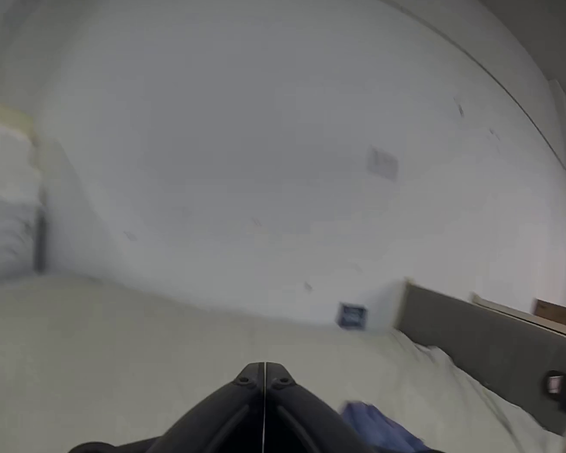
Between the spot at (445, 172) and the spot at (111, 435), the more distant from the lens is the spot at (445, 172).
In the comparison between the spot at (350, 84) and the spot at (137, 153), the closer to the camera is the spot at (137, 153).
The distance separating the spot at (350, 84) and the spot at (386, 178) is roughly 0.639 m.
From the viewpoint of this photo, the spot at (205, 69) is 1.199 m away.
